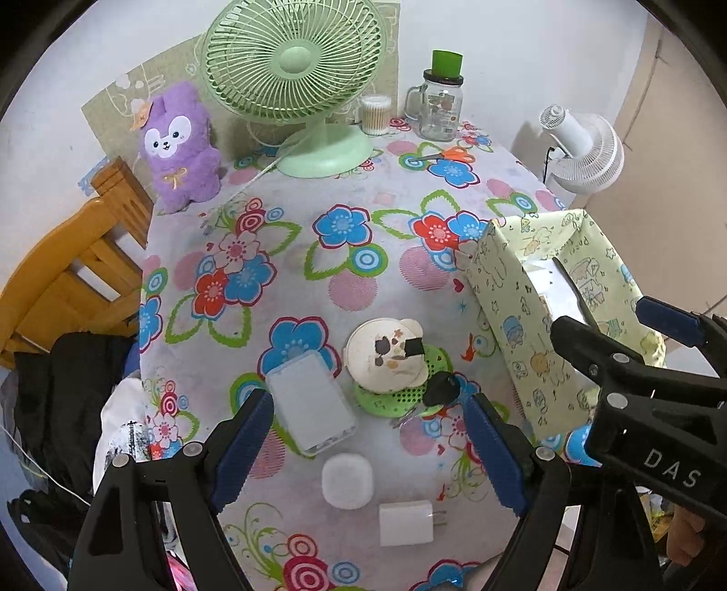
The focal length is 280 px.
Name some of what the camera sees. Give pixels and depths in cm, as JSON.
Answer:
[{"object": "white case", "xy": [310, 409], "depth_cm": 23.2}, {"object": "tabletop", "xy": [364, 255], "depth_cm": 33.7}]

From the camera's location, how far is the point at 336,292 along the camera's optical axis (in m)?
0.315

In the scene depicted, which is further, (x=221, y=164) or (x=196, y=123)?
(x=221, y=164)

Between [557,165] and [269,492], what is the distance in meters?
0.990

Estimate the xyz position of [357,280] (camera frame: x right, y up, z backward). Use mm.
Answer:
(-11, 43, -320)

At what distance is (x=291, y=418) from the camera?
229mm

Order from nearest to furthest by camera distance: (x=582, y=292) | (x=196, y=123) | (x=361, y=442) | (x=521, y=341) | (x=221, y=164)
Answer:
(x=521, y=341)
(x=361, y=442)
(x=582, y=292)
(x=196, y=123)
(x=221, y=164)

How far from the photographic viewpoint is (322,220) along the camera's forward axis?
0.365 meters

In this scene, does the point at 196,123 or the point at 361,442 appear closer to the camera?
the point at 361,442

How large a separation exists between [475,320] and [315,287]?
186 mm

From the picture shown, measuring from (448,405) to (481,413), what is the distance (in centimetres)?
17.1

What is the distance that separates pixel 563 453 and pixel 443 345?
0.192 meters

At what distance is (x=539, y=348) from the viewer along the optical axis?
201 mm

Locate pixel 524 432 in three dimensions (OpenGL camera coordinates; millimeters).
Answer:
(165, -120, -241)

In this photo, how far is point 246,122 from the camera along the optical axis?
401 mm

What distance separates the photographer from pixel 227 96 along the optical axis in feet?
0.748

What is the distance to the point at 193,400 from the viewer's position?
10.30 inches

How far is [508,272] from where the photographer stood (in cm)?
22.3
